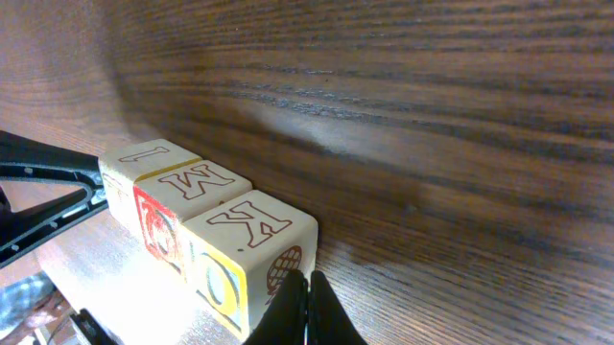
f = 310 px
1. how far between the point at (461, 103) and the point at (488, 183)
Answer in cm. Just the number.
2
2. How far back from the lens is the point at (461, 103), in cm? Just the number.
6
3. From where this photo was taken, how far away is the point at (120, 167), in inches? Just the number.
5
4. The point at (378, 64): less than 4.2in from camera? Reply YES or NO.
YES
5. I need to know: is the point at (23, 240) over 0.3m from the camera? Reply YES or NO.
NO
